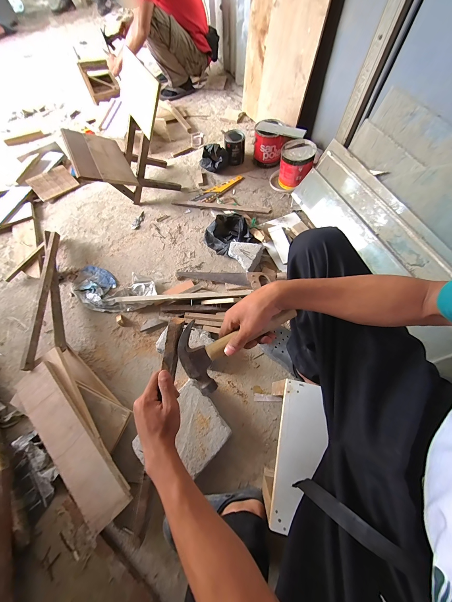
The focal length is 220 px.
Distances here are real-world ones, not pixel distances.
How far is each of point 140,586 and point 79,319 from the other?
80.5 centimetres

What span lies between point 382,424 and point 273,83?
57.99 inches

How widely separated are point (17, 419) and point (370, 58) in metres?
1.677

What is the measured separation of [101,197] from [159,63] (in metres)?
1.006

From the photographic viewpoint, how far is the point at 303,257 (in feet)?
1.373

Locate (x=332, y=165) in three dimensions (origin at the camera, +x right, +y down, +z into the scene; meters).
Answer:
(0.440, -0.562, 0.930)

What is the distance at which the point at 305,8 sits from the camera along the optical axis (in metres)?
0.843

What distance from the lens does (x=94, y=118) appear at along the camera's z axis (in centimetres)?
153.0

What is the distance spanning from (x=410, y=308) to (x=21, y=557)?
105.3cm

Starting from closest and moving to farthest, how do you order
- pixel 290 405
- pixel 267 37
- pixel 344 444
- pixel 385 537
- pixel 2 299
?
pixel 385 537, pixel 344 444, pixel 290 405, pixel 2 299, pixel 267 37

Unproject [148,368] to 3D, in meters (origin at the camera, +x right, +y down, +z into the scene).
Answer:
(-0.276, 0.241, 0.797)

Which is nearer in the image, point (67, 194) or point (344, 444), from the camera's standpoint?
point (344, 444)

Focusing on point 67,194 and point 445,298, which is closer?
point 445,298

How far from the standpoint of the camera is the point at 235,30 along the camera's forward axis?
1374 mm

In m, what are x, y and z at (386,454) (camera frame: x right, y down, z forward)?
(0.224, 0.214, 0.313)

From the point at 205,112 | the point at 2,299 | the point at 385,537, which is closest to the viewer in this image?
the point at 385,537

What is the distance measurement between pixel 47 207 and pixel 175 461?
4.538ft

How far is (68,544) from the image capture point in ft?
1.993

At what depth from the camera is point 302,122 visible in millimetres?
1072

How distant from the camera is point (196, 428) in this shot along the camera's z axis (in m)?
0.651

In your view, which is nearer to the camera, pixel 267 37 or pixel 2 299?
pixel 2 299

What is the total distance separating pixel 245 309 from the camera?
1.156 ft

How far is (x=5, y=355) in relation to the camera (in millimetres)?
853
